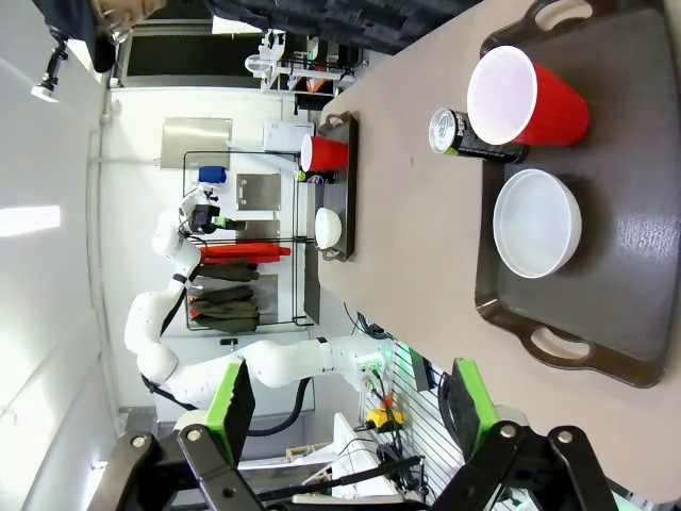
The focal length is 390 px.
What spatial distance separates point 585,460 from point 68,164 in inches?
162.65

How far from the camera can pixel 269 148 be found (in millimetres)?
4036

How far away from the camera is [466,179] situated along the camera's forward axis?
1.800 feet

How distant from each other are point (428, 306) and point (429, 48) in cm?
46.4

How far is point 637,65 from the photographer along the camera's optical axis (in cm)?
25.9

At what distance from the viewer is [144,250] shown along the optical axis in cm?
405.6

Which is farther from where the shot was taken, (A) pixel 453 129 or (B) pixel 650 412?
(A) pixel 453 129

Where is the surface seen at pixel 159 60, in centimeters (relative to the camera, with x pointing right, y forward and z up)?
(-233.4, 396.4, 254.6)

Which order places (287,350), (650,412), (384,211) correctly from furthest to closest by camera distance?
(287,350)
(384,211)
(650,412)

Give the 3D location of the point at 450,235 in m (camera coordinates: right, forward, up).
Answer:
(0.166, 0.596, 0.045)

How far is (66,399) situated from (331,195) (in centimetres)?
303.0

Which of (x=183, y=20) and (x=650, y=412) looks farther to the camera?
(x=183, y=20)

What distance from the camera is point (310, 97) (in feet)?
12.642

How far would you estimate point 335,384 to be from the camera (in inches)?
153.63

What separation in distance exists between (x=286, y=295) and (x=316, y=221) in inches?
148.63

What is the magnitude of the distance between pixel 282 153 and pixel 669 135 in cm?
438.2

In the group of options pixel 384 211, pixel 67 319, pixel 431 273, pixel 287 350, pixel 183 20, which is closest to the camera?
pixel 431 273

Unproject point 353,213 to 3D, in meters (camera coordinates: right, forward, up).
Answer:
(0.020, 0.959, 0.126)

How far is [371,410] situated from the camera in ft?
3.531

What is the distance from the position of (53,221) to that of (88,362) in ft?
4.770

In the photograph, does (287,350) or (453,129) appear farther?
(287,350)

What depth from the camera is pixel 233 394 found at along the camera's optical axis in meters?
0.116

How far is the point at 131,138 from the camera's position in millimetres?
3935
